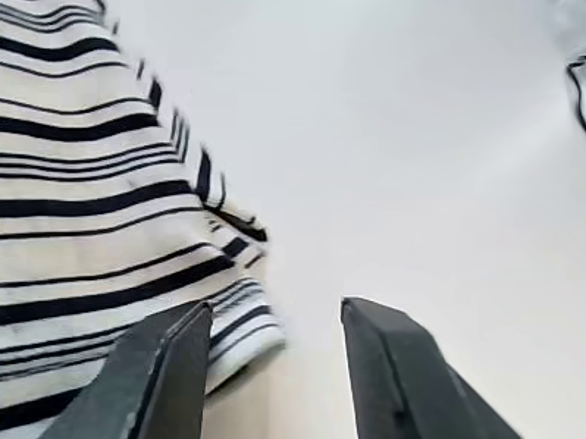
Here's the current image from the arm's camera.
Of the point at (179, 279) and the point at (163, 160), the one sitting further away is the point at (163, 160).
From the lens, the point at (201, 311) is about 9.5 centimeters away.
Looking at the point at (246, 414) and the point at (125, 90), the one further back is the point at (125, 90).
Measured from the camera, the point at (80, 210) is 11.8 centimeters away.
